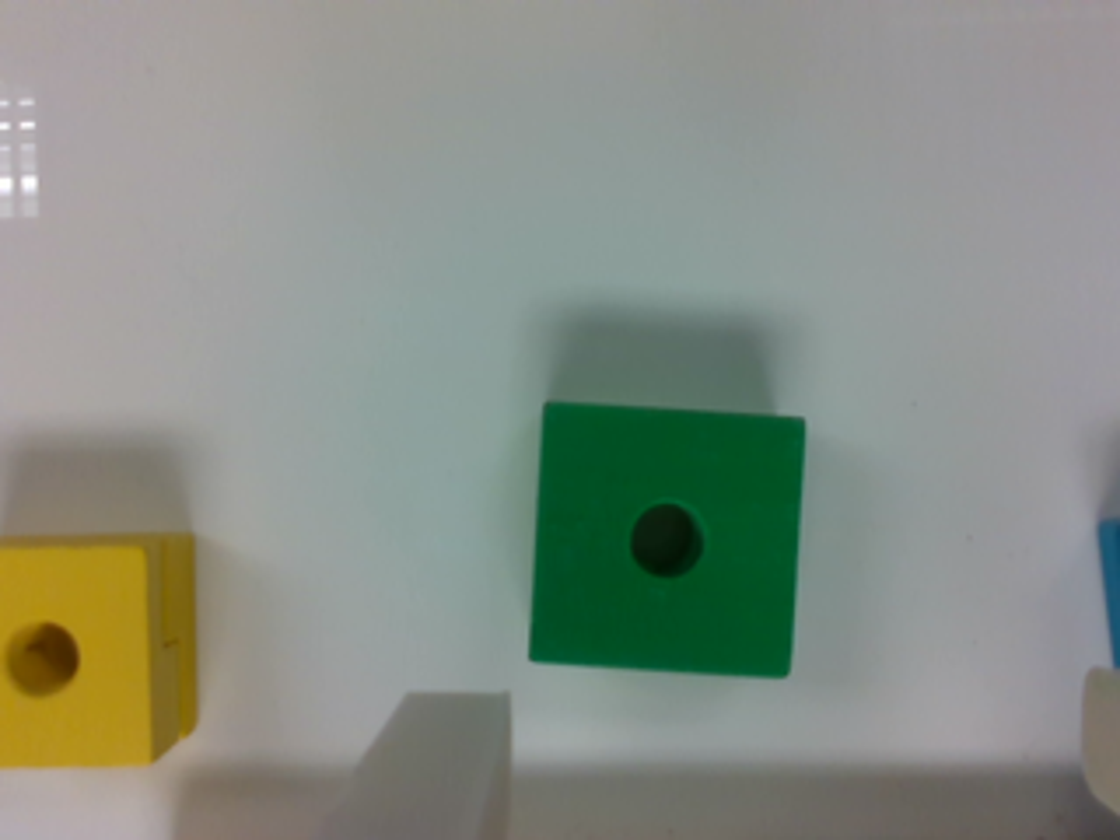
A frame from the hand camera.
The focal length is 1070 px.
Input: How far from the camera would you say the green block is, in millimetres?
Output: 261
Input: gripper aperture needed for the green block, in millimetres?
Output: 59
